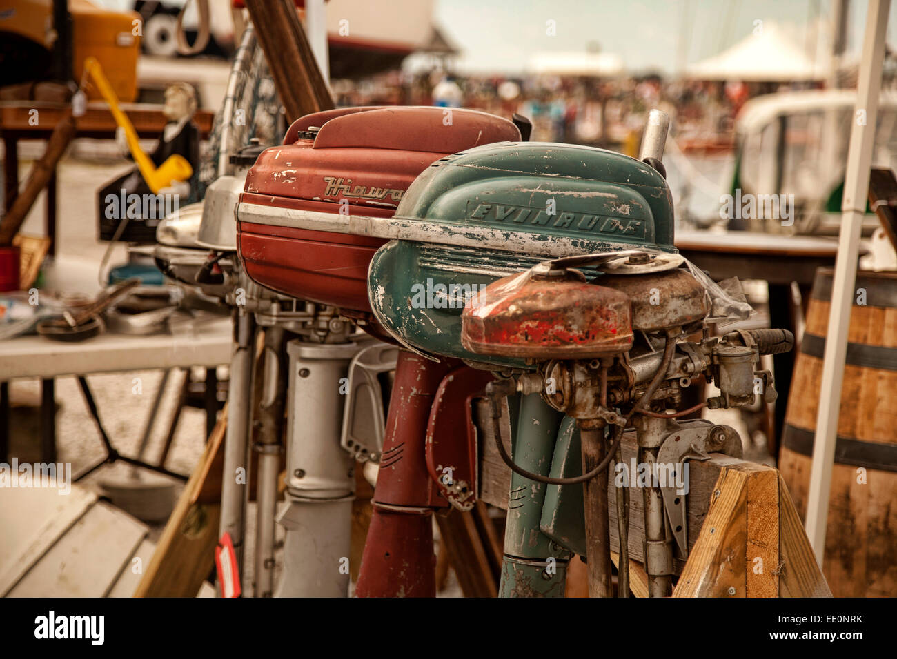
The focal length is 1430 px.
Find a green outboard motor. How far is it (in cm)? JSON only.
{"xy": [493, 245], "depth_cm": 158.8}
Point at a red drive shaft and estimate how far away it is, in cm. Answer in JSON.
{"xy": [403, 491], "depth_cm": 184.3}
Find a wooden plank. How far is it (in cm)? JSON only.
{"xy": [187, 535], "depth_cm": 235.7}
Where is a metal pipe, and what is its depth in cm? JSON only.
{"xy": [238, 432], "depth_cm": 222.6}
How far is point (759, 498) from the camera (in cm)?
149.0
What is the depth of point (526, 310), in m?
1.426
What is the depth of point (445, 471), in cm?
181.6
